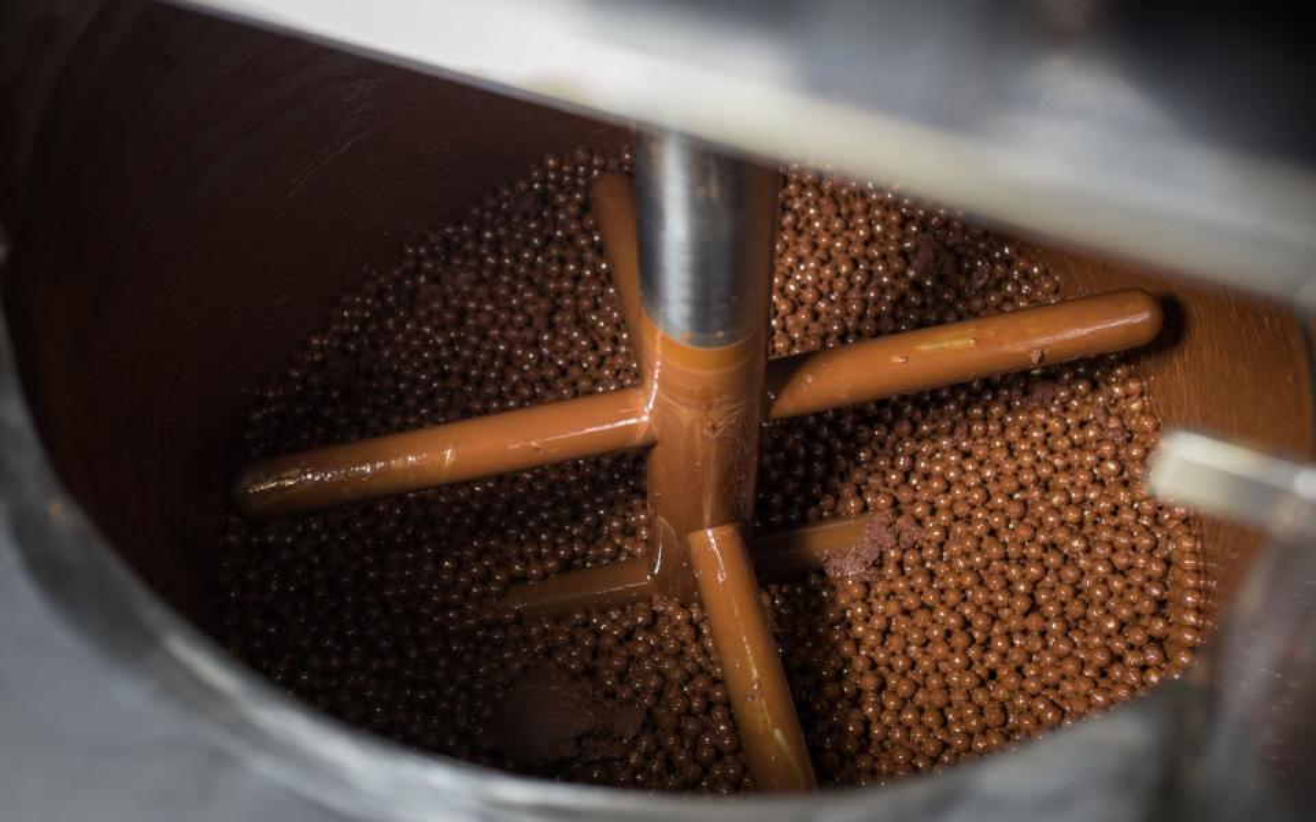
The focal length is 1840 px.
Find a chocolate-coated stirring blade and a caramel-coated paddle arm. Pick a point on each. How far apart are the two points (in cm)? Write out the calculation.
Chocolate-coated stirring blade: pixel (702, 415), depth: about 70.3 cm
Caramel-coated paddle arm: pixel (444, 455), depth: about 72.0 cm
Gap in the image plane: about 10.2 cm
Depth gap = 72.0 - 70.3 = 1.7 cm
Total distance = sqrt(gap in the image plane^2 + depth gap^2) = sqrt(10.2^2 + 1.7^2) = 10.3 cm
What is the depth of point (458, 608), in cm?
83.8
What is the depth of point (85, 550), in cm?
50.9
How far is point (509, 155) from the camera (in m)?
0.935
